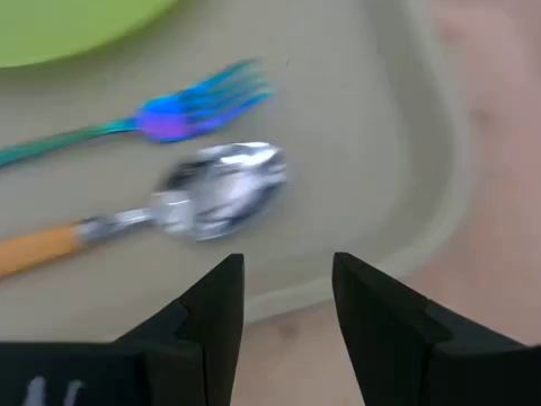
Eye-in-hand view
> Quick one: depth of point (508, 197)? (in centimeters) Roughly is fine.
20
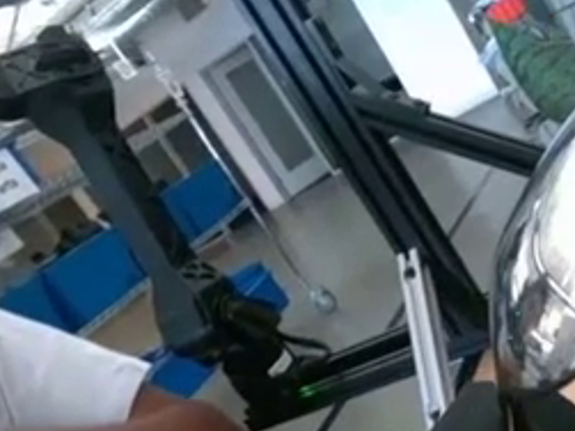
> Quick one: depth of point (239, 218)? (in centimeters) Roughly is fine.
420
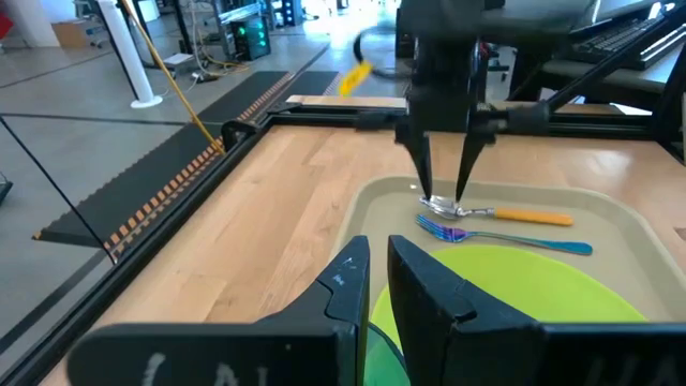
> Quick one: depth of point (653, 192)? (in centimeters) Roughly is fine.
50
